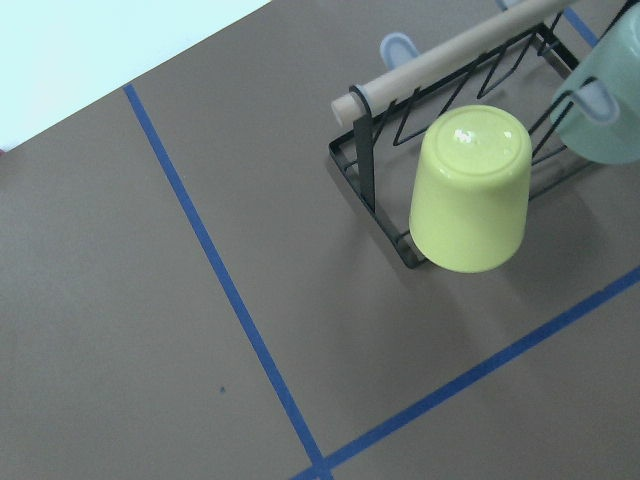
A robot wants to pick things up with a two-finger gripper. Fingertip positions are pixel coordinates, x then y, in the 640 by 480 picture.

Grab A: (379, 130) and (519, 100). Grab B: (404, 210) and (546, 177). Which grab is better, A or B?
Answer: B

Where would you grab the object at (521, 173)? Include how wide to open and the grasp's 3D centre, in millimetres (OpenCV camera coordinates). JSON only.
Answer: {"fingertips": [[405, 199], [540, 164]], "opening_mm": 80, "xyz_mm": [89, -35, 270]}

